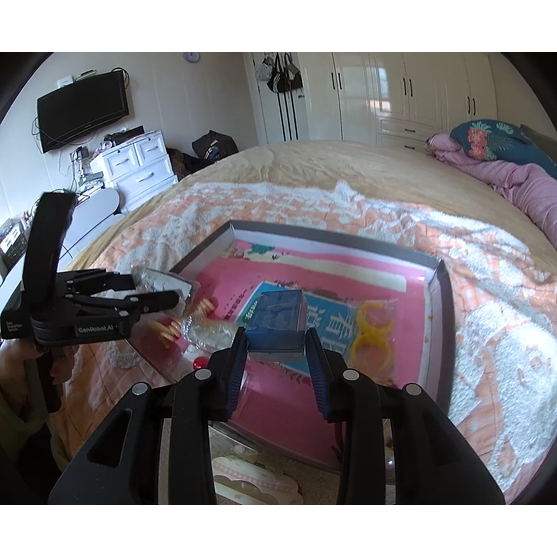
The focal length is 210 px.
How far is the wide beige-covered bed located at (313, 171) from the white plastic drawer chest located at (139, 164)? roughly 1.286 metres
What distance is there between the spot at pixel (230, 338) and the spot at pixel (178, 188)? roughly 0.716 metres
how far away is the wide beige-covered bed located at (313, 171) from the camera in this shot roughly 0.611 metres
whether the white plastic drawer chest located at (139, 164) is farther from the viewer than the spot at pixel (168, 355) yes
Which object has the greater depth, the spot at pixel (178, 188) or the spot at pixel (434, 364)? the spot at pixel (178, 188)
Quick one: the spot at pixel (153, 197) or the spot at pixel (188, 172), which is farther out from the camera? the spot at pixel (188, 172)
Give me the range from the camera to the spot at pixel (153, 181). roughly 1.267 metres
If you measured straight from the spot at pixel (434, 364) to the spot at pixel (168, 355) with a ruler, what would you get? roughly 0.256 metres
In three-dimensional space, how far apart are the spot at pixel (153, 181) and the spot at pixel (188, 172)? roughly 0.294 metres
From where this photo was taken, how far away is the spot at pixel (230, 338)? roughly 0.181 metres
